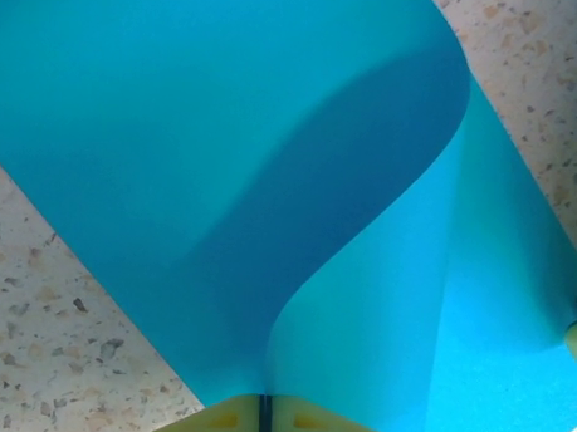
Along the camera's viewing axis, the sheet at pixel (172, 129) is 10.5cm out.
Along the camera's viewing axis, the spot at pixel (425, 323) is 11.8cm out.
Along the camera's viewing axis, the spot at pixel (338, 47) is 11.0cm out.
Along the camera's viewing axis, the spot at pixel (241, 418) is 7.7cm out.
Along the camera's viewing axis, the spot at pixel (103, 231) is 10.5cm out.
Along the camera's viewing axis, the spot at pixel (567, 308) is 12.7cm out.
